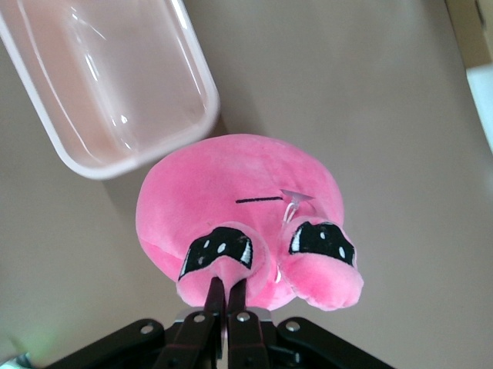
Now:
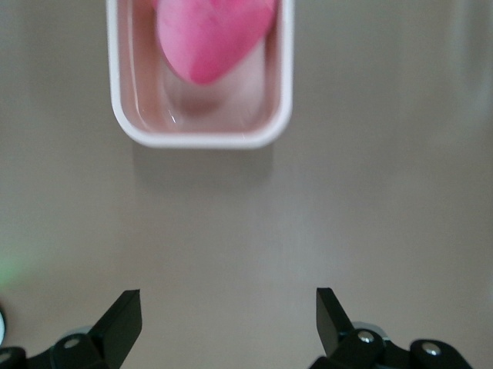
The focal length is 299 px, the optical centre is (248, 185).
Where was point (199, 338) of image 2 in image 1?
hidden
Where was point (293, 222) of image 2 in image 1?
hidden
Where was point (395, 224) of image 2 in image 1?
[369, 157]
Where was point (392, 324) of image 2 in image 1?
[405, 251]
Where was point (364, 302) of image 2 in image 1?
[371, 240]
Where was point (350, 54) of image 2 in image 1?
[261, 18]
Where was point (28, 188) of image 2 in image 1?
[29, 259]
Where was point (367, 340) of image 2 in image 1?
on the gripper
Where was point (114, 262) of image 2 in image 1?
[130, 294]
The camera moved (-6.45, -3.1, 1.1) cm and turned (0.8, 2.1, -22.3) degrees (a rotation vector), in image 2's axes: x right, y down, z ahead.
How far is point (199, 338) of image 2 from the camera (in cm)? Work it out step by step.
In image 1: hidden, so can't triangulate
Estimated depth: about 56.7 cm
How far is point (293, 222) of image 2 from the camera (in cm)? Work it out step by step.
In image 1: hidden, so can't triangulate
Estimated depth: about 54.0 cm
